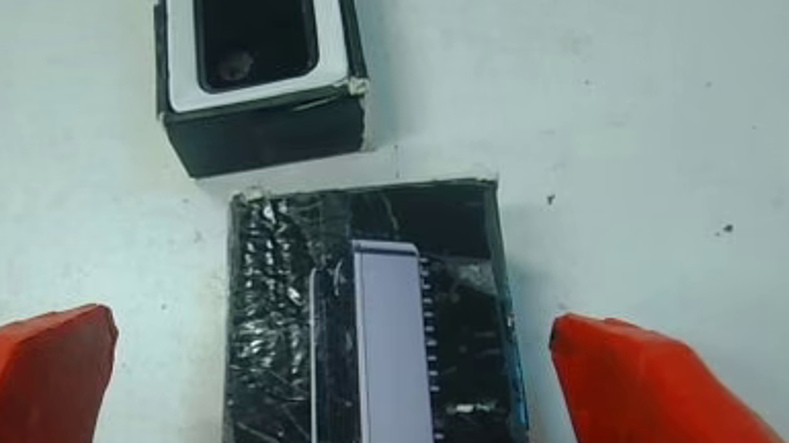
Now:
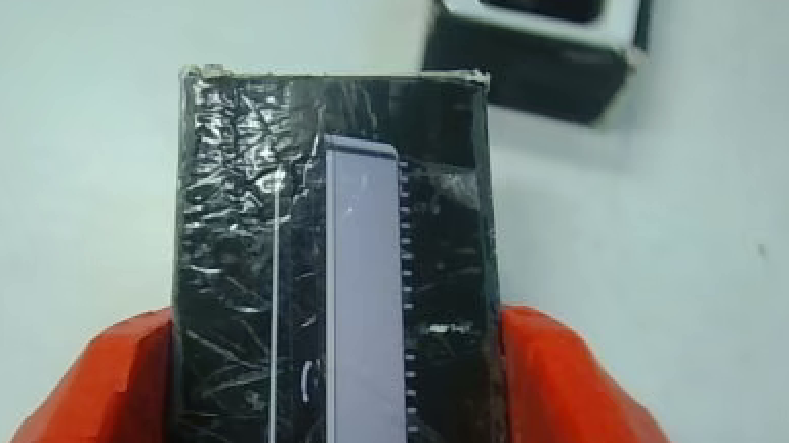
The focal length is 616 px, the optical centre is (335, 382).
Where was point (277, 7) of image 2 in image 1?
[45, 153]
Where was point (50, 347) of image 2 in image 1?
out of view
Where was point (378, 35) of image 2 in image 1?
[143, 143]
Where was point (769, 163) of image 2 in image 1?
[532, 115]
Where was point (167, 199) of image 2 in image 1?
hidden
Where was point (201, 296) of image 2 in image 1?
moved
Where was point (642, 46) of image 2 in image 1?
[361, 72]
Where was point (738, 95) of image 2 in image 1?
[484, 61]
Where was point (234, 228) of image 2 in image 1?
moved
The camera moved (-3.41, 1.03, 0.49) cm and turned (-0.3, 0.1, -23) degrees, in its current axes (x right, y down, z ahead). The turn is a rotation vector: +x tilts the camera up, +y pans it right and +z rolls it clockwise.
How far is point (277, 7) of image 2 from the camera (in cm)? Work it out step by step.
Match in image 1: (45, 153)
Lens distortion: small
Corrected for the turn = (45, 153) rotated by (0.3, -0.1, 23) degrees = (157, 54)
Shift in x = 157 - 277 = -120 px
Pixels from centre = 157 - 335 = -178 px
Depth = (focal length · move right - pixels from centre · move ahead) / shift = (616 · (-3.41) - (-178) · 0.49) / (-120) = (-2100.56 - (-87.22)) / (-120) = -2013.34 / (-120) = 16.8 cm
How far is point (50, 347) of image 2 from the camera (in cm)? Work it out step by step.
Match in image 1: out of view, so can't triangulate
Depth ≈ 13.6 cm
